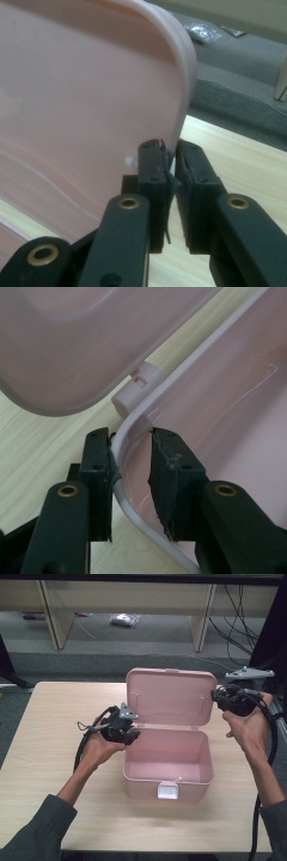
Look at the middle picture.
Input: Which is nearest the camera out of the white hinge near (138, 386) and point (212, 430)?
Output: the white hinge near (138, 386)
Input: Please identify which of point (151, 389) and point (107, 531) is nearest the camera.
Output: point (107, 531)
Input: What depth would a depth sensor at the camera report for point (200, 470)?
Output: 7.6 centimetres
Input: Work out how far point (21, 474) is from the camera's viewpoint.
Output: 21.2 centimetres
